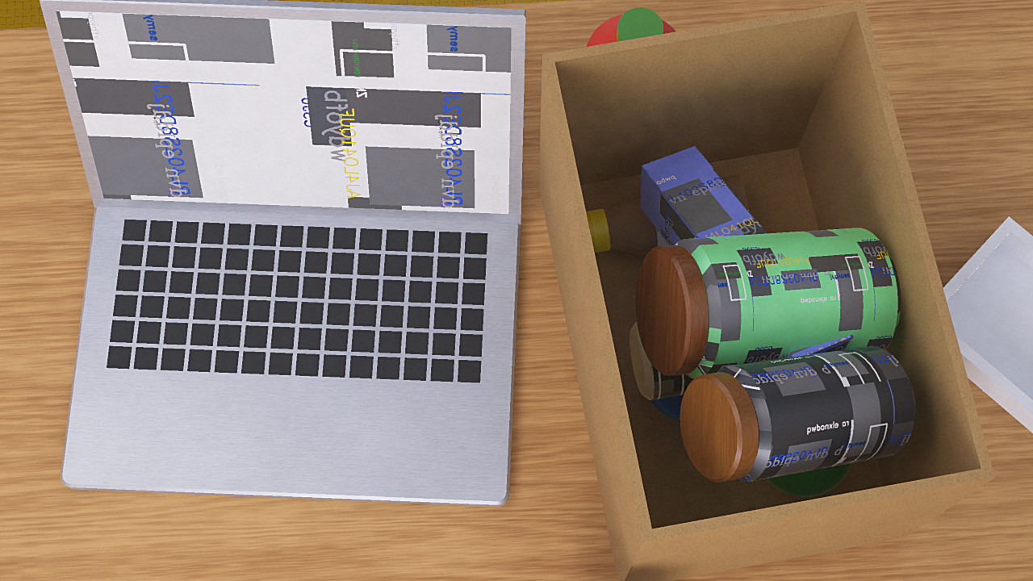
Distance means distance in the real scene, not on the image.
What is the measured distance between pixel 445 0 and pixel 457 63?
0.955 m

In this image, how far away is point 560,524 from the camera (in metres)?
1.105

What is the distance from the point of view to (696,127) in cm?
111.1

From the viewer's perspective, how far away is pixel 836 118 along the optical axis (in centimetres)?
106.5

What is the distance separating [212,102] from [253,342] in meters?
0.172

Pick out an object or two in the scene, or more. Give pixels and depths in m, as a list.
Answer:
- laptop (295, 248): 1.153 m

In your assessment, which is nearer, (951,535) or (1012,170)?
(951,535)

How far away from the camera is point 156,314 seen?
44.78 inches

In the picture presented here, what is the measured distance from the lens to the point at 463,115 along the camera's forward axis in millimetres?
1081

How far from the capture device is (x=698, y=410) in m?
0.921

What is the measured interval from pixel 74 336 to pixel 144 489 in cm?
12.7

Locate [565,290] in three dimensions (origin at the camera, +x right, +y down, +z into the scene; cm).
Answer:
(3.4, 0.0, 110.7)

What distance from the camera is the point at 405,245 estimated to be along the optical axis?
1152mm

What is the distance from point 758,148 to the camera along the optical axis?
1.170 m

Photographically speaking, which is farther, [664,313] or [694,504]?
[694,504]

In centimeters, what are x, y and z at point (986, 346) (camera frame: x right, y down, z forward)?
(33.4, 4.0, 113.9)

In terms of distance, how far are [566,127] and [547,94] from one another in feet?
0.123

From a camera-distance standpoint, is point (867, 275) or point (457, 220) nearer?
point (867, 275)
